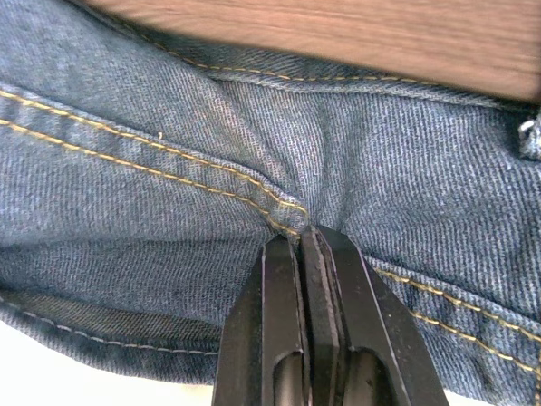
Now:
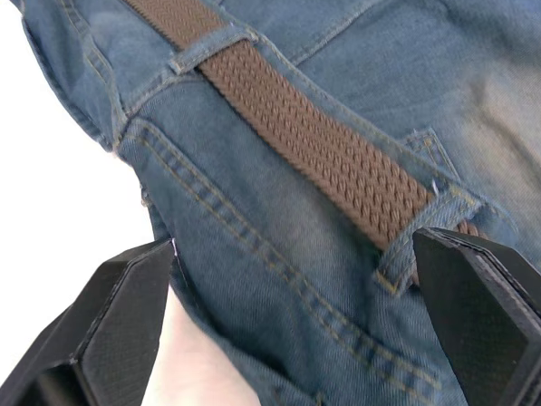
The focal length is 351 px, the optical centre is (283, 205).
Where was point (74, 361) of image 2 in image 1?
on the gripper
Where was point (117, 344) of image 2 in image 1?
on the gripper
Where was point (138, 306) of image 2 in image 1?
on the gripper
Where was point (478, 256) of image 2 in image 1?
on the gripper
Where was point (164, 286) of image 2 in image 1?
on the gripper
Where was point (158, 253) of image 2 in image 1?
on the gripper
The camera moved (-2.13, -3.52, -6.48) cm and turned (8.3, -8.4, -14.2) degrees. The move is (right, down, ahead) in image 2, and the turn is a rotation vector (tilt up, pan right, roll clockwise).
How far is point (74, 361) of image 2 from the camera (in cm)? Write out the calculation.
Same point in image 1: it moves with the camera, so can't triangulate
Depth by eye ≈ 5.6 cm
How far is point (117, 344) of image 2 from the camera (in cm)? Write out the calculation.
Same point in image 1: it moves with the camera, so can't triangulate
Depth by eye ≈ 6.7 cm
